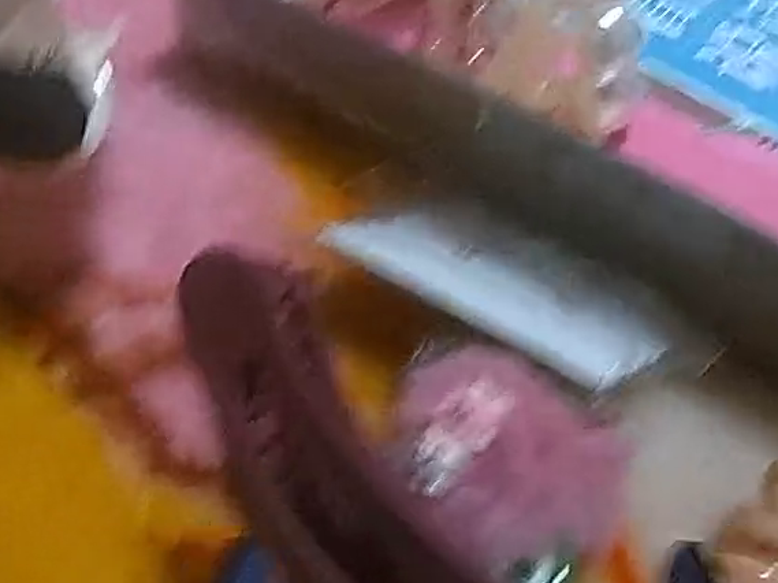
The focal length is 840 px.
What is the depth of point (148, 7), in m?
0.240
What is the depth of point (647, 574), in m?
0.142
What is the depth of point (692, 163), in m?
0.202
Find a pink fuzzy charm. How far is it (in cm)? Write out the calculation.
Pixel: (522, 475)
Edge pixels: (404, 384), (604, 545)
Span in the image = √((604 - 404)² + (545 - 384)²) = 257 px
Actual span ≈ 3.9 cm
Depth = focal length × actual span / span in the image = 840 × 3.9 / 257 = 12.7 cm
